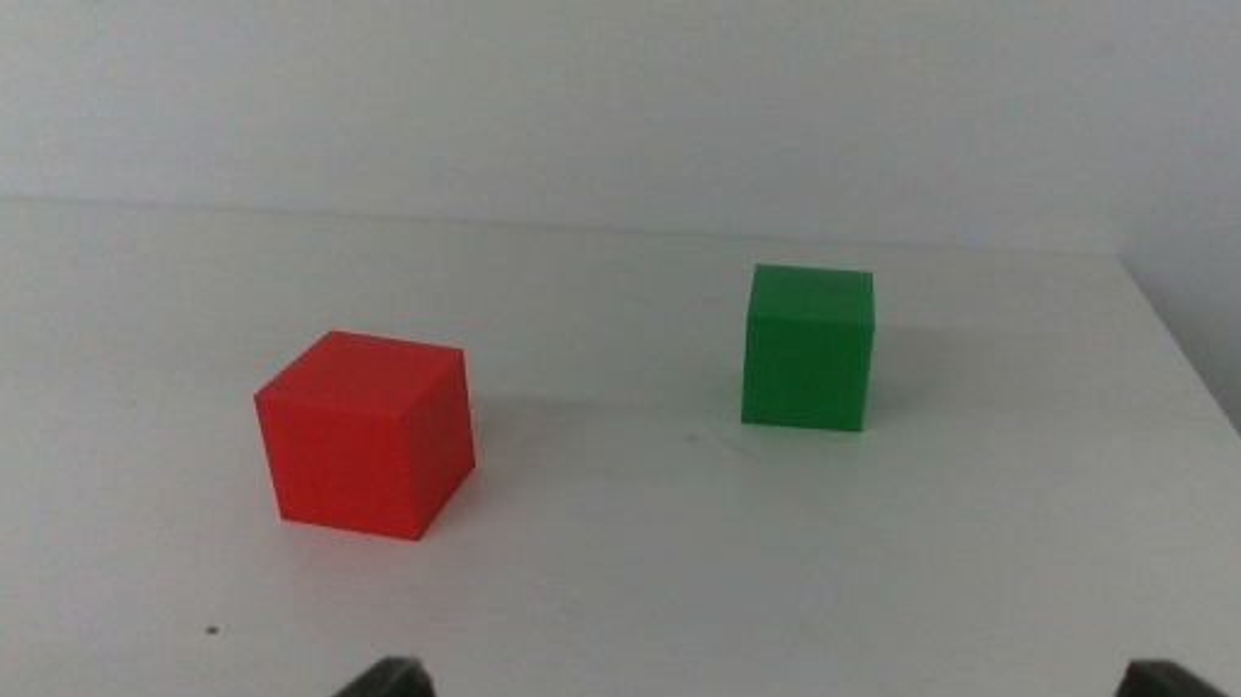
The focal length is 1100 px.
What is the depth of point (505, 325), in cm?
53.2
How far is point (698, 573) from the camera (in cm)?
37.6
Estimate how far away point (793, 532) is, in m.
0.40
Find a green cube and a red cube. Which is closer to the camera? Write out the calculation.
Green cube: pixel (808, 347), depth ≈ 43.8 cm
Red cube: pixel (369, 432), depth ≈ 36.6 cm
Compare the depths: 36.6 < 43.8
Closer: red cube
